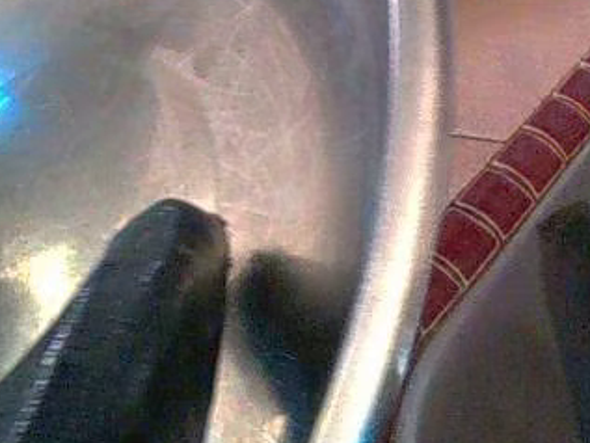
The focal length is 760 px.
**Which is nearest the camera out of the spot at column 551, row 254 and the bowl at pixel column 107, row 17?**
the spot at column 551, row 254

**How far away does the spot at column 23, row 129 sit from the point where this was shot (centimeters)?**
roughly 15.7 centimeters

**Which has the larger distance to the camera, the spot at column 330, row 79 or the spot at column 339, row 402?**
the spot at column 330, row 79

**Which of these two is further from the camera: the spot at column 417, row 315, the spot at column 501, row 73?**
the spot at column 501, row 73

**Depth of the spot at column 492, row 75 from the viewer (centimeters)?**
roughly 26.9 centimeters

